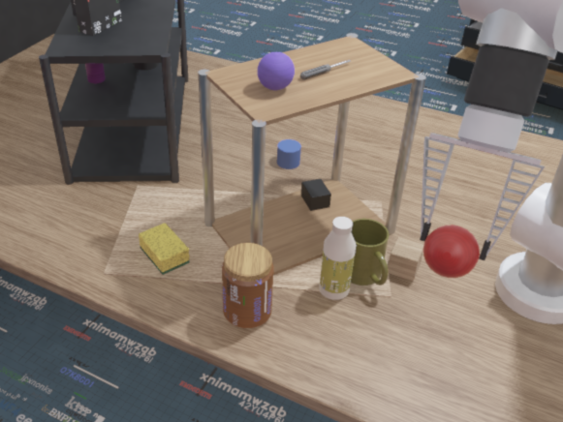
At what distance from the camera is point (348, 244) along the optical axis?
1.024 m

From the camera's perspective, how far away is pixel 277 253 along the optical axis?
1.162 metres

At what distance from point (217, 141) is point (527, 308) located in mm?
732

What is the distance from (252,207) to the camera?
3.276 ft

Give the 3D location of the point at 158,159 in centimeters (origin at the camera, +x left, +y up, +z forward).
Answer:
(26.4, 11.1, 136.6)

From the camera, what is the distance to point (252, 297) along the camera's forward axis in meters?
0.984

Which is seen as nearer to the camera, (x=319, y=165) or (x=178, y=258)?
(x=178, y=258)

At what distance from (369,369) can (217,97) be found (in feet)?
2.848

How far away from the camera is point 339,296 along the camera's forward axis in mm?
1087

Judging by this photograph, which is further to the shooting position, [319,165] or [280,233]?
[319,165]

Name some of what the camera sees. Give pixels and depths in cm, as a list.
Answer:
- mug [369, 256]: 107.5 cm
- block [316, 195]: 124.2 cm
- cylinder [289, 154]: 135.5 cm
- sponge [164, 248]: 111.6 cm

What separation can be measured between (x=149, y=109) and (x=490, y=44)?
737 millimetres

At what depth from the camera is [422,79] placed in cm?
102.6

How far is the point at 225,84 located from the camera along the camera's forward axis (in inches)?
39.18

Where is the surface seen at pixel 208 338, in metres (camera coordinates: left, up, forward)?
(0.115, -0.202, 1.015)

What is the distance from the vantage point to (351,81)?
101.4cm

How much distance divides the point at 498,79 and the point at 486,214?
62.2 cm
